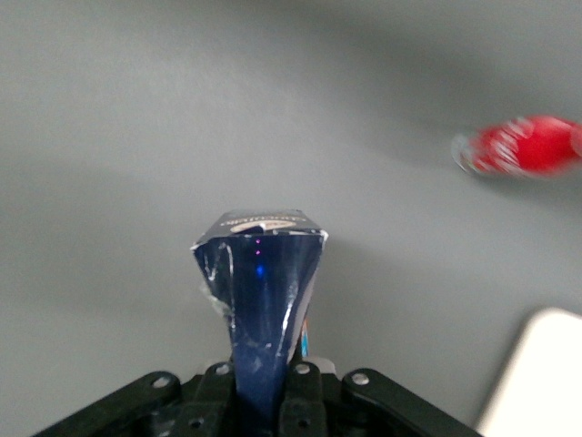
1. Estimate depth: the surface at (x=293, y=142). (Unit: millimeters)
363
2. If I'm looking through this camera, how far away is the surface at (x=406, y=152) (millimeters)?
370
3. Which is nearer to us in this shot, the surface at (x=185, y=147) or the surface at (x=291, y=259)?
surface at (x=291, y=259)
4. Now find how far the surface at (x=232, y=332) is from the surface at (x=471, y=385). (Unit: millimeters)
409
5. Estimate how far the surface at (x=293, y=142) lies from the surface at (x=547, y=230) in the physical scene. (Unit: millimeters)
298
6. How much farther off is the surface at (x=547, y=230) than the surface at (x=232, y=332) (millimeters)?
282
